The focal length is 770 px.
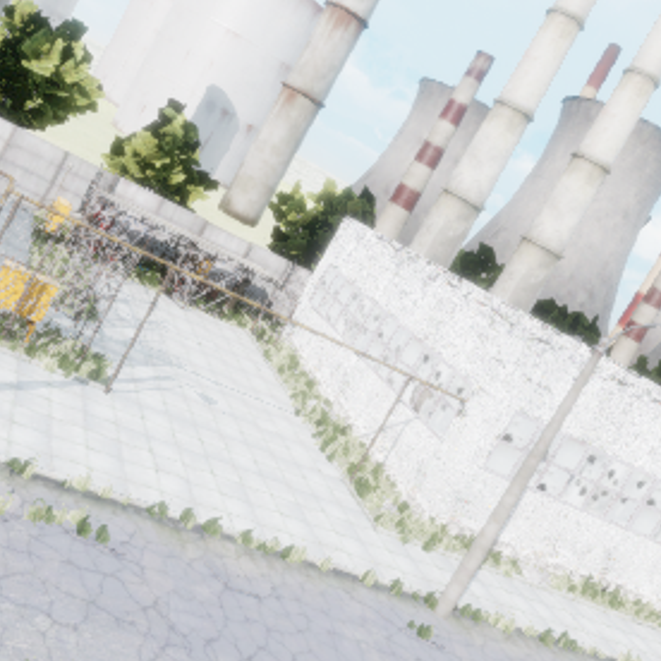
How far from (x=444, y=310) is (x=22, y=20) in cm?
2932

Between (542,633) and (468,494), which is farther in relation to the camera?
(468,494)

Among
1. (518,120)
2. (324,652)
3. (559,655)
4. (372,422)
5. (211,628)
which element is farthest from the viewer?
(518,120)

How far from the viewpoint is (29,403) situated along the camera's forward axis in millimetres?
20455

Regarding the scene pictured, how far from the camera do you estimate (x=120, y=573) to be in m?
16.0

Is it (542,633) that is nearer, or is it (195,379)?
(542,633)

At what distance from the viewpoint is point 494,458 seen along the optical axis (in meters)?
37.3

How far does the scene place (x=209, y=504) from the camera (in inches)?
822

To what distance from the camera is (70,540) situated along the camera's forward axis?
1609 centimetres

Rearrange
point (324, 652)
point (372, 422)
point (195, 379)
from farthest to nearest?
1. point (372, 422)
2. point (195, 379)
3. point (324, 652)

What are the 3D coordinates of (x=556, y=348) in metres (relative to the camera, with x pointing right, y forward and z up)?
(7.95, 27.68, -0.47)

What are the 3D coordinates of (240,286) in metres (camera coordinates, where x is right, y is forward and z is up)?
(-5.09, 42.61, 2.69)

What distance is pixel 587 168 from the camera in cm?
4838

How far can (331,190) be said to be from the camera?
49409 millimetres

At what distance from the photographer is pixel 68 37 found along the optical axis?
41.1 m

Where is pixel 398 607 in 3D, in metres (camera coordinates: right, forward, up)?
(1.77, 21.51, -7.27)

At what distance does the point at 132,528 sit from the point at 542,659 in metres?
13.1

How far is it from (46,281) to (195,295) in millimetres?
18509

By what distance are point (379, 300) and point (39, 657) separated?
25.5 metres

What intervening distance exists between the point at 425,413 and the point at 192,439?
10491 millimetres

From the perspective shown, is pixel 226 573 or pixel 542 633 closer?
pixel 226 573

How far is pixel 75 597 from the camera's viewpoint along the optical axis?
14600 mm

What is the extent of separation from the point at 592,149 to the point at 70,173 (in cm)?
3185
